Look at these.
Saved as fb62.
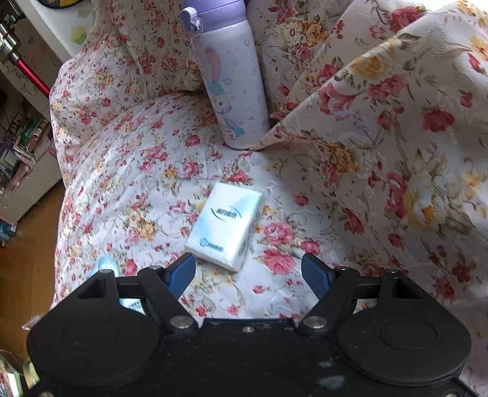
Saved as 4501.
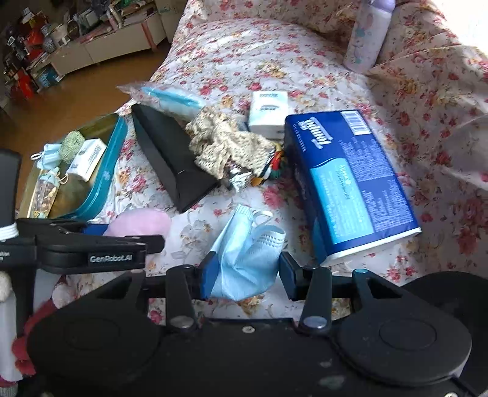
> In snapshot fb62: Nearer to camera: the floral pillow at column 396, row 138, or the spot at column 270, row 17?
floral pillow at column 396, row 138
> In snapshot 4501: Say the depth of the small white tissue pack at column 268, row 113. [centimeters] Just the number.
28.3
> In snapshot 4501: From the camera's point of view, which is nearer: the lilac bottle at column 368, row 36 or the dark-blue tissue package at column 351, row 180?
dark-blue tissue package
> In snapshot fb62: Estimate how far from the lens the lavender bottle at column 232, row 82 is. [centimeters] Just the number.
20.7
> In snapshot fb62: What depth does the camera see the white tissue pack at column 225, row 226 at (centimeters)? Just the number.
20.0
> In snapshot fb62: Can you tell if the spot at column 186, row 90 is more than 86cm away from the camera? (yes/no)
no
